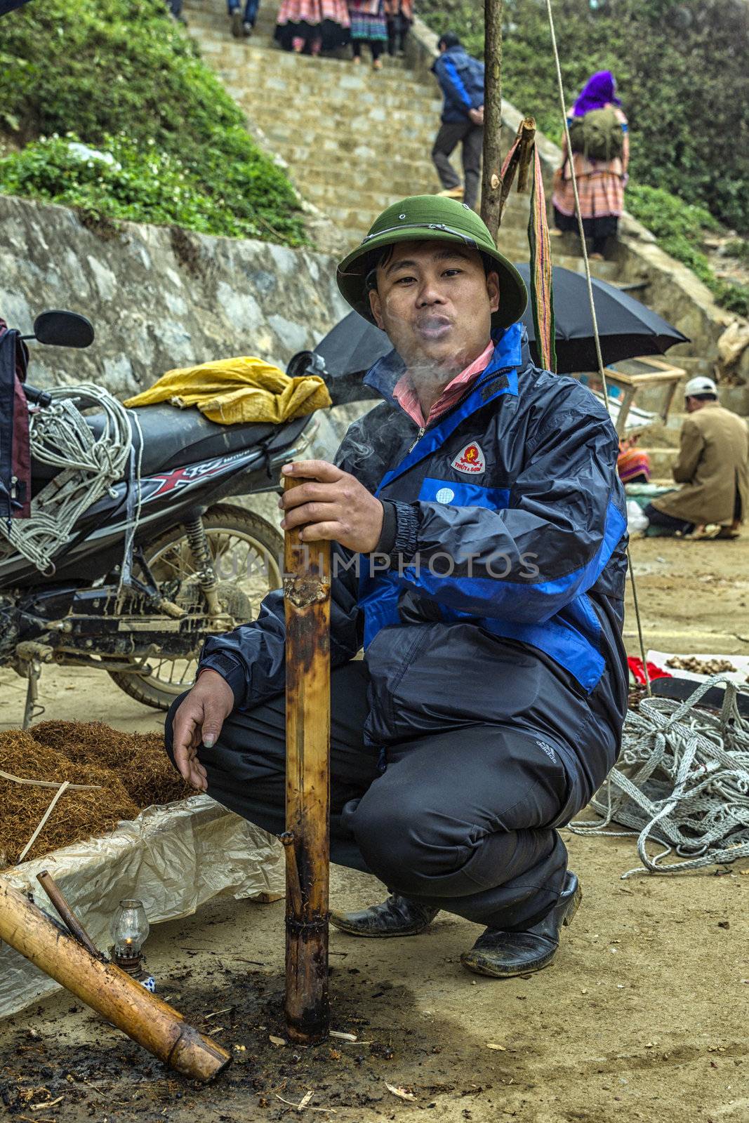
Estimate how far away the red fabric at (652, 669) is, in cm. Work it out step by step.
Edge pixels: (630, 673), (670, 673)
Physical span: about 17.2 cm
Span in the image = 670 - 630 = 40 px
Focal length: about 1130 px
Depth = focal length * physical span / span in the image = 1130 * 17.2 / 40 = 485.9 cm
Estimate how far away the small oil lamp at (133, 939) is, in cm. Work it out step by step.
Edge pixels: (138, 899), (147, 990)
Physical span: about 20.1 cm
Span in the image = sqrt((147 - 138)^2 + (990 - 899)^2) = 91 px
Depth = focal length * physical span / span in the image = 1130 * 20.1 / 91 = 249.6 cm
